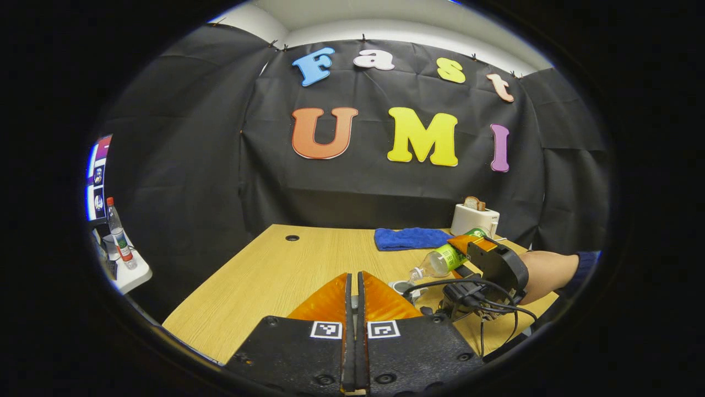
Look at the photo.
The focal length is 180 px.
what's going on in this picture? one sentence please a fisheye view from a gripper looks over a wooden table with some household items, while someone's arm reaches in from the right next to another gripper, in front of a black backdrop with colorful letters.
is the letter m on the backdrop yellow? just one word yes
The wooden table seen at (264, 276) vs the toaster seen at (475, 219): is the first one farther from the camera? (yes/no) No
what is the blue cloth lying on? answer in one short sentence the blue cloth is lying on the wooden table.
